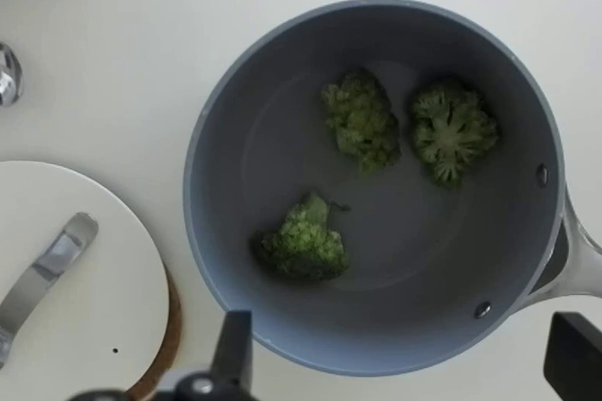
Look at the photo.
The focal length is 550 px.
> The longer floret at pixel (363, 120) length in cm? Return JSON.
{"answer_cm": 6.3}
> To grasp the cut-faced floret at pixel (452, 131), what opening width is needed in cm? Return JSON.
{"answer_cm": 5.0}
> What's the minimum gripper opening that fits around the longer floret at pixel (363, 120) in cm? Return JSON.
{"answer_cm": 4.0}
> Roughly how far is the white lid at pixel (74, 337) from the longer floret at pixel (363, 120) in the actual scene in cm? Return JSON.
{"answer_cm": 27.0}
